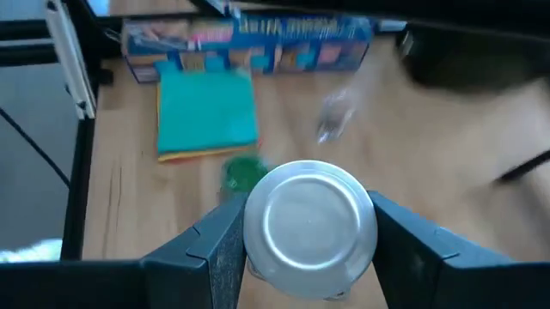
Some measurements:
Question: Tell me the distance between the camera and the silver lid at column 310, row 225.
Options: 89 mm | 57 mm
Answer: 89 mm

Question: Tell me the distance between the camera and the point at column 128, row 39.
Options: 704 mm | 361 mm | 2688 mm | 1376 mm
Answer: 361 mm

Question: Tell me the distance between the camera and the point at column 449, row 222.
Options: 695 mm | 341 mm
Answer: 341 mm

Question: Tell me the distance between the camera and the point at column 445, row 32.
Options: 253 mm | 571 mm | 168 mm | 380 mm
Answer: 380 mm

